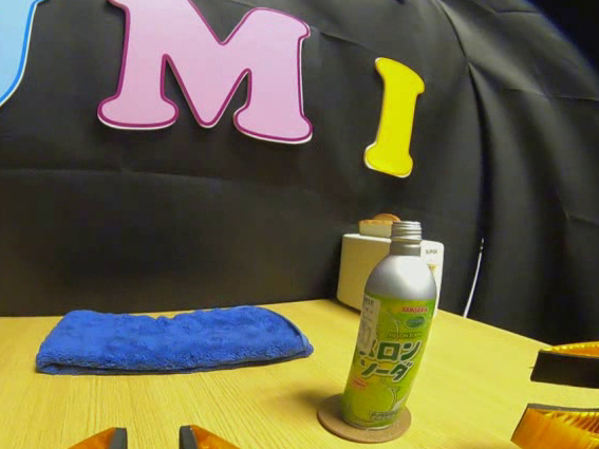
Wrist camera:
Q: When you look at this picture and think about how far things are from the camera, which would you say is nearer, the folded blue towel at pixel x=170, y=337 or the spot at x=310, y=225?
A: The folded blue towel at pixel x=170, y=337.
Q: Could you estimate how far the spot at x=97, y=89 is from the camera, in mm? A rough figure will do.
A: 428mm.
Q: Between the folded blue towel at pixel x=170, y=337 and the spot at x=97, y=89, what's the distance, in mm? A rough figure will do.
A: 440mm.
